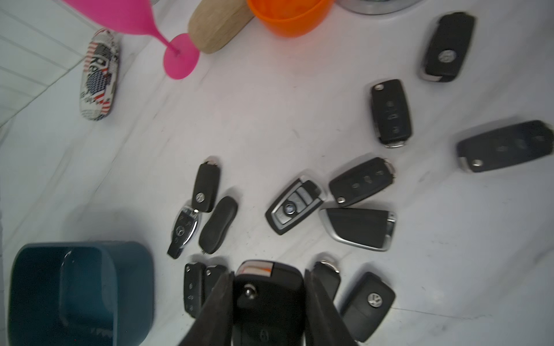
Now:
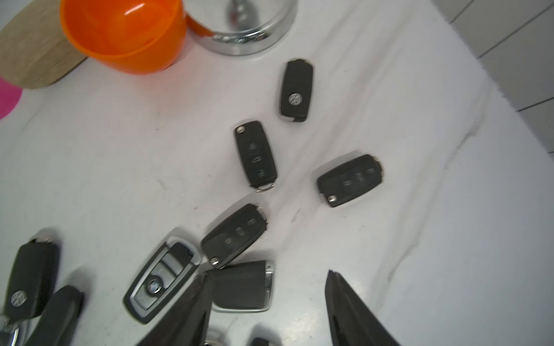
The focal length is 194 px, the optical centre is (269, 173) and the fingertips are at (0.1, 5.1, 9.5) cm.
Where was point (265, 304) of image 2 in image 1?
[384, 246]
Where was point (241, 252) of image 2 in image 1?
[365, 198]
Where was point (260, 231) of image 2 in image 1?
[387, 183]
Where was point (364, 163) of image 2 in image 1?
[530, 130]
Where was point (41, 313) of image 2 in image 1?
[211, 210]
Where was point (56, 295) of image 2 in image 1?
[220, 202]
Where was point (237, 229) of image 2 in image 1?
[365, 177]
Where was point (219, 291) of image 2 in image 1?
[340, 225]
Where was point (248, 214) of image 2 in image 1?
[376, 165]
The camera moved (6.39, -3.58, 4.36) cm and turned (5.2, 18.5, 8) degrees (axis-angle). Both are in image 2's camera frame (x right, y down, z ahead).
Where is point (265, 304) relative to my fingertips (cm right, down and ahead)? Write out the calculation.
In image 1: (384, 246)
Lens distortion: small
Without the rotation = (384, 246) rotated by (-5.2, -18.5, -8) degrees = (322, 245)
Shift in y = 245 − 304 = -59 px
Pixels from centre = 245 − 173 = 72 px
Depth = (focal length × move down − pixels from centre × move ahead) / shift = (194 × (-3.58) − 72 × 4.36) / (-59) = (-694.52 − 313.92) / (-59) = -1008.44 / (-59) = 17.1 cm
Right of the camera ≈ -0.3 cm
Down from the camera ≈ 10.8 cm
Offset = (right, down, depth) − fingertips = (-0.3, 10.8, 17.1) − (0.1, 5.1, 9.5) = (-0.4, 5.7, 7.6) cm
Between the fingers? no
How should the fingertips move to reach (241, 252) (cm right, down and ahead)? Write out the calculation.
In image 1: (365, 198)
Lens distortion: small
Without the rotation = (365, 198) rotated by (-5.2, -18.5, -8) degrees = (300, 204)
Shift in x = 300 − 241 = 59 px
Pixels from centre = 300 − 269 = 31 px
Depth = (focal length × move right − pixels from centre × move ahead) / shift = (194 × 6.39 − 31 × 4.36) / 59 = (1239.66 − 135.16) / 59 = 1104.5 / 59 = 18.7 cm
Right of the camera ≈ -2.6 cm
Down from the camera ≈ 7.1 cm
Offset = (right, down, depth) − fingertips = (-2.6, 7.1, 18.7) − (0.1, 5.1, 9.5) = (-2.7, 2.0, 9.2) cm
Between the fingers? no
